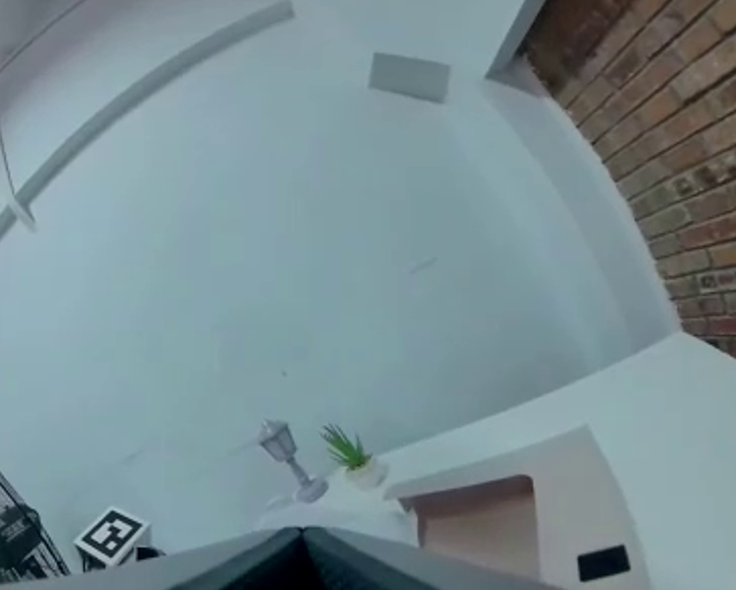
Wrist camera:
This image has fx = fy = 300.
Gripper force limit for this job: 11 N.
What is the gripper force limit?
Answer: The gripper force limit is 11 N.
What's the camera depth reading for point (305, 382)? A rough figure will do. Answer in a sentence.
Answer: Along the camera's viewing axis, point (305, 382) is 29 inches out.
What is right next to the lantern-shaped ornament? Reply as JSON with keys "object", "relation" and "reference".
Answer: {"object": "potted green plant", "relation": "next to", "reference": "lantern-shaped ornament"}
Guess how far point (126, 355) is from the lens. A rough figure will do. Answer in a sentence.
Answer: Point (126, 355) sits 27 inches from the camera.
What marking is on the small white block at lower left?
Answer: A black-and-white square marker pattern
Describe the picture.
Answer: A tilted wide-angle view of a room shows a pale wall and ceiling, exposed brick at the right, and a small lantern-shaped ornament and a potted green plant near the bottom.
